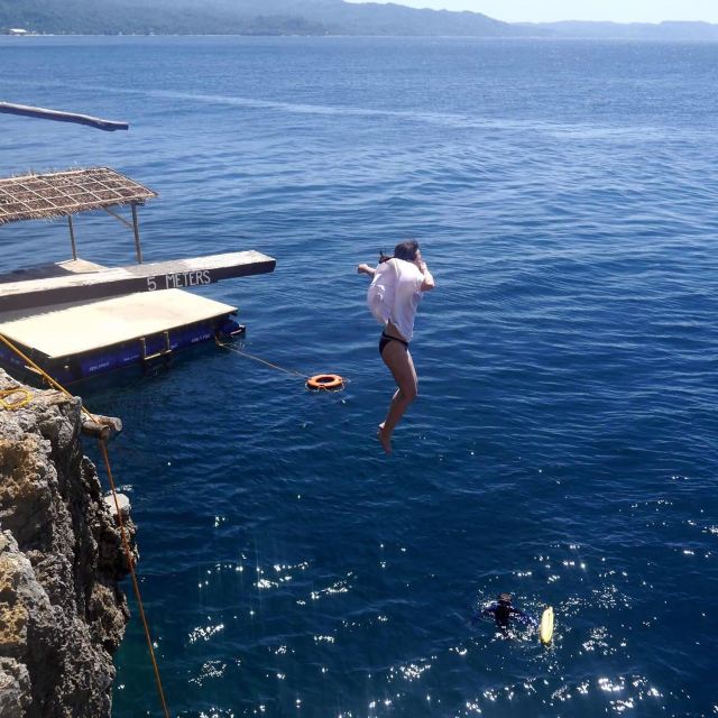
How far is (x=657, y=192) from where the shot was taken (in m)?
64.1

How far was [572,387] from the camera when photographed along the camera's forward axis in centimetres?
3092

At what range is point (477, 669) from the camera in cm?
1800

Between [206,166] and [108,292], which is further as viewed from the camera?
[206,166]

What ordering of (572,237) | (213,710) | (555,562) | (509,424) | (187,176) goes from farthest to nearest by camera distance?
(187,176) → (572,237) → (509,424) → (555,562) → (213,710)

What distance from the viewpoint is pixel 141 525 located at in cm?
2281

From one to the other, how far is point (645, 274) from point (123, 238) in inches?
1224

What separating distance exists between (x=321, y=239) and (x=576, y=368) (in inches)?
894

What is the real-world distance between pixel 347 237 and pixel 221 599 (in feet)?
112

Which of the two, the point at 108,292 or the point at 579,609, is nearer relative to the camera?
the point at 579,609

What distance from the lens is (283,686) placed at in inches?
694

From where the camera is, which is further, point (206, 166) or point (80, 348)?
point (206, 166)

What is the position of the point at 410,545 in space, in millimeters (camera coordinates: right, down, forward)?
(1352, 4946, 21875)

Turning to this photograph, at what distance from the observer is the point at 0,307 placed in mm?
29875

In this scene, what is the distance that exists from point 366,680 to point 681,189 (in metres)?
57.9

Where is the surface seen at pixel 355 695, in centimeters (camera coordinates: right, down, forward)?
(-8, 708, 1741)

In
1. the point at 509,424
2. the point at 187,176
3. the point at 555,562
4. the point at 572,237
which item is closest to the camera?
the point at 555,562

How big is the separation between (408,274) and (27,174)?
29772mm

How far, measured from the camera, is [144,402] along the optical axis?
97.9 ft

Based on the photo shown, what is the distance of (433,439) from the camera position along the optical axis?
27188mm

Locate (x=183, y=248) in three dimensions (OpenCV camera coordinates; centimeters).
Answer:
(-1033, -650, 4862)

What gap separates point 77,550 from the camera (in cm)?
1319

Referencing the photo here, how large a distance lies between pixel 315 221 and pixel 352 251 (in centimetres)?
768
